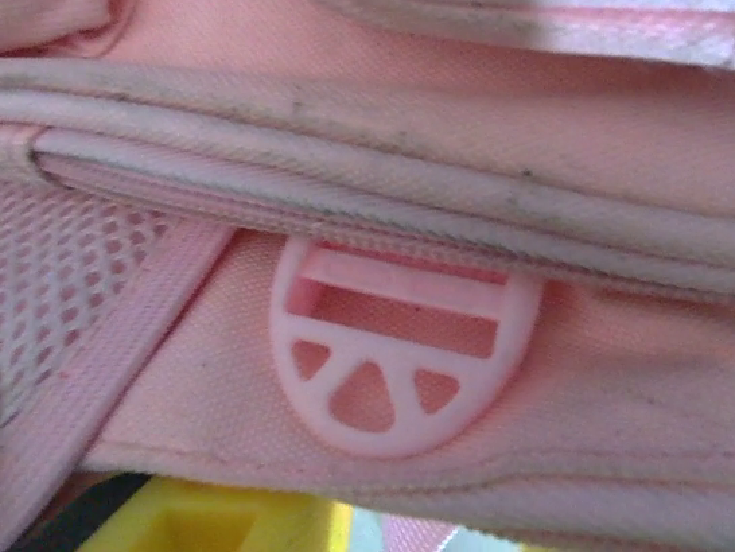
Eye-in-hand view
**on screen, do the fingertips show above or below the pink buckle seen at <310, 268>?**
The fingertips appear below the pink buckle seen at <310, 268> in the image.

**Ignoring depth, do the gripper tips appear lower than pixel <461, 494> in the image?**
No.

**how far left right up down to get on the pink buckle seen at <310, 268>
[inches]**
0.7 inches to the left and 1.4 inches up to line up with the pink buckle seen at <310, 268>.

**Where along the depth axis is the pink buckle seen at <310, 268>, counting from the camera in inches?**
I'd say 2.8 inches.

